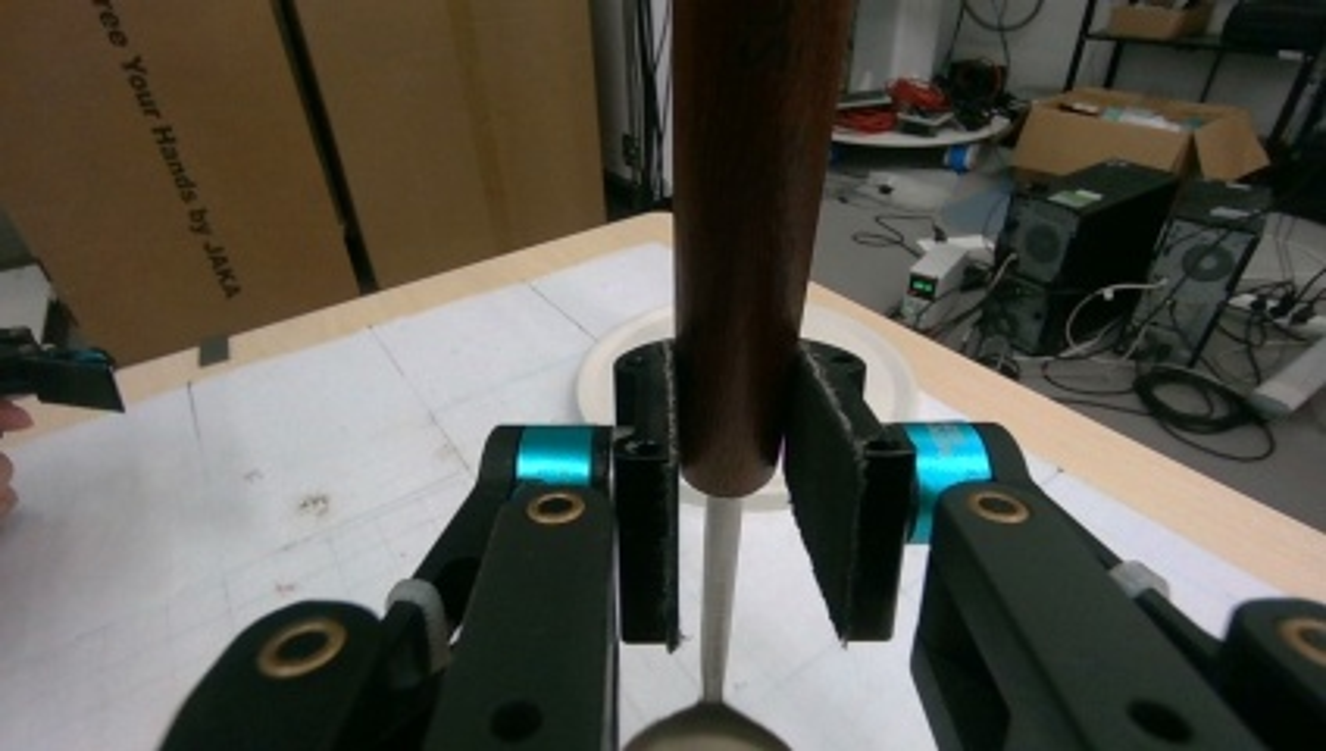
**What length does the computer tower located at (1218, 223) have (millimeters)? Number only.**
403

